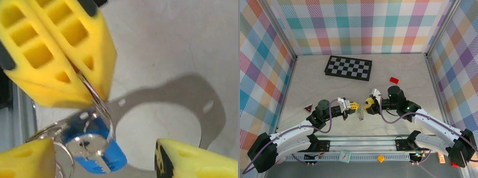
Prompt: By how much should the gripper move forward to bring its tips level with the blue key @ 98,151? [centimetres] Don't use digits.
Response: two centimetres

